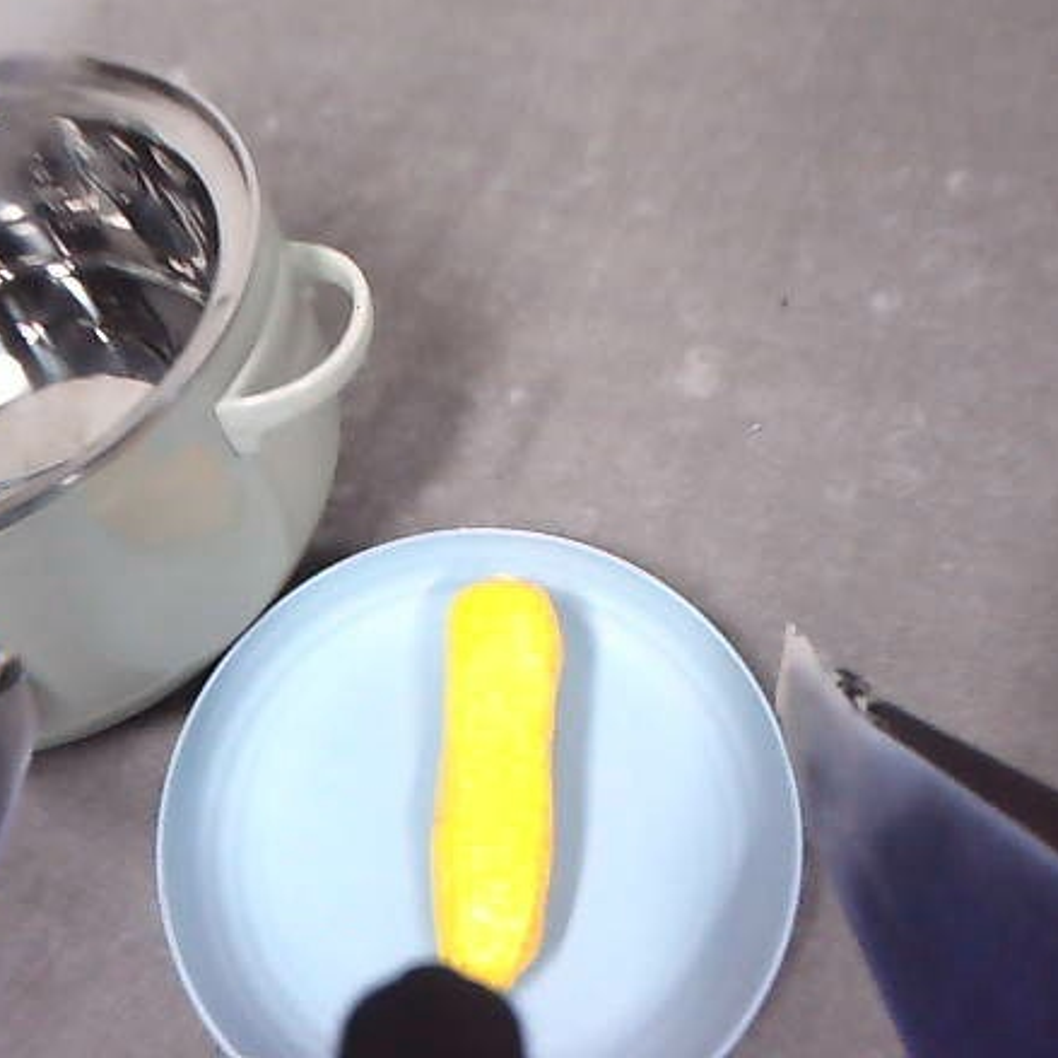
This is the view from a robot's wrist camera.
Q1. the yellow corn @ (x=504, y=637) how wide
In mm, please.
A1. 34 millimeters.

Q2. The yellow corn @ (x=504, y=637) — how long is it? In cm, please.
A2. 12.3 centimeters.

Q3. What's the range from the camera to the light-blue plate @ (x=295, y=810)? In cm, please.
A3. 36.5 centimeters.

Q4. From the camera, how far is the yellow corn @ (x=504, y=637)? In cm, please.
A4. 35.2 centimeters.

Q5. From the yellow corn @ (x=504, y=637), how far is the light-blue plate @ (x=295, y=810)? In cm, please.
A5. 9.3 centimeters.

